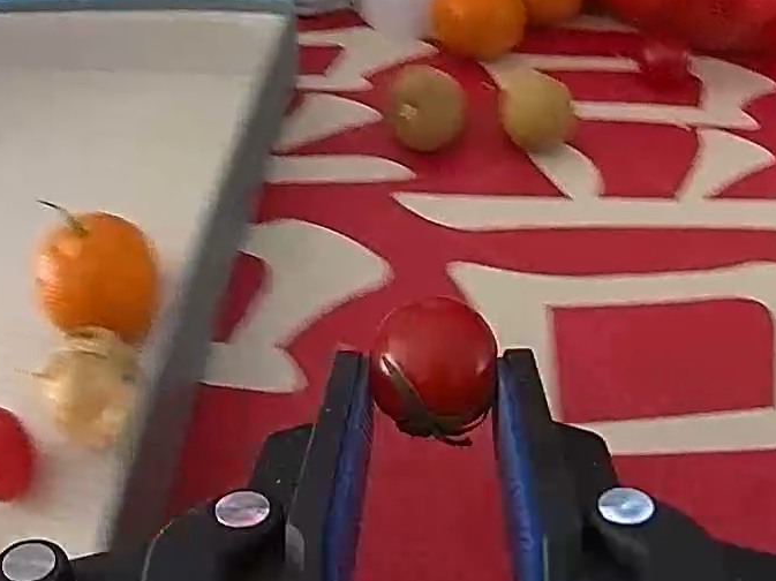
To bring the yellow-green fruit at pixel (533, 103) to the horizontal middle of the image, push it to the left.
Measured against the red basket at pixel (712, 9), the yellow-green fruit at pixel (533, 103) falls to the left in the image.
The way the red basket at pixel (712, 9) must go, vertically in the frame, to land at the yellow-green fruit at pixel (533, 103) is down.
